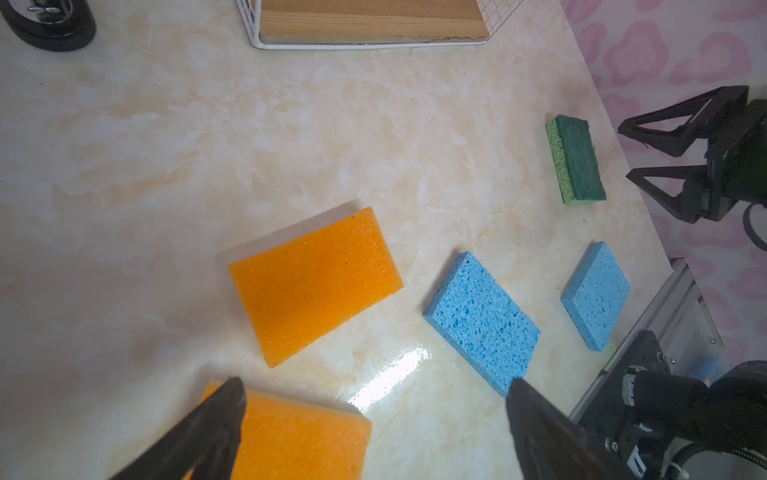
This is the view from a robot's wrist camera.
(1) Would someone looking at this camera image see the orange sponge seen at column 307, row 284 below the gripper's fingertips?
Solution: No
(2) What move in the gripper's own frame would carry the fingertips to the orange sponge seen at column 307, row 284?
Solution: Left: 4.5 cm, down: 2.6 cm, forward: 9.9 cm
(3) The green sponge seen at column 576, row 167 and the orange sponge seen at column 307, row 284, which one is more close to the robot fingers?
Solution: The orange sponge
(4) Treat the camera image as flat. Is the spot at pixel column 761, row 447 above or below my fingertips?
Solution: Below
